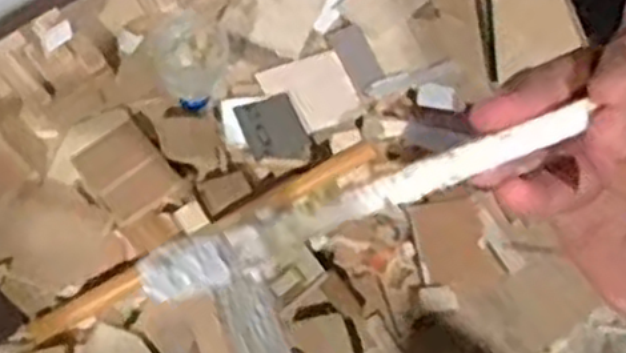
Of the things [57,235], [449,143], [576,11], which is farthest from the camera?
[576,11]

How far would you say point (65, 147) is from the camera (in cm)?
83.6

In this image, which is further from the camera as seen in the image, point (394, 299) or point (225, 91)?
point (225, 91)

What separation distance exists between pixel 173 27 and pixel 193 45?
31 mm

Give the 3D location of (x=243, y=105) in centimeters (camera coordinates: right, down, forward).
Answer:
(-6.4, -6.4, 84.5)

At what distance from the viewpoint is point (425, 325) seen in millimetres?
790

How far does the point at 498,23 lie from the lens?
0.939m

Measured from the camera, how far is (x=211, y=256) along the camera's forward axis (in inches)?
9.55

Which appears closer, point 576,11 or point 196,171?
point 196,171

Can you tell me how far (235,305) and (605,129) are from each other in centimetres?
12.2

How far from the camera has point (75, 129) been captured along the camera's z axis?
0.842m

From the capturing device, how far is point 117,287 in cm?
76.3

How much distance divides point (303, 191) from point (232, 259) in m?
0.555

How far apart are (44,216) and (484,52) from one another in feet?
1.459

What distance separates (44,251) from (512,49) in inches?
18.87

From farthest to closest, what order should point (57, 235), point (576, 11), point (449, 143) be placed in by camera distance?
point (576, 11) → point (449, 143) → point (57, 235)

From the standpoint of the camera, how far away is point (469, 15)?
93.3 centimetres

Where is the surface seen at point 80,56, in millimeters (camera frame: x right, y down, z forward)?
(-214, -111, 846)

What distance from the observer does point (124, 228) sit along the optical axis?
0.784 meters

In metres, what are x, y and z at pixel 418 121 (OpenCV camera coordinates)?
(0.095, -0.049, 0.854)

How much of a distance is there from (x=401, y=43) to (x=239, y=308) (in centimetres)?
67.4

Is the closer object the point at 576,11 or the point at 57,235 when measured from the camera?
the point at 57,235

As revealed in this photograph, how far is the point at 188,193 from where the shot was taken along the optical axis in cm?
80.9
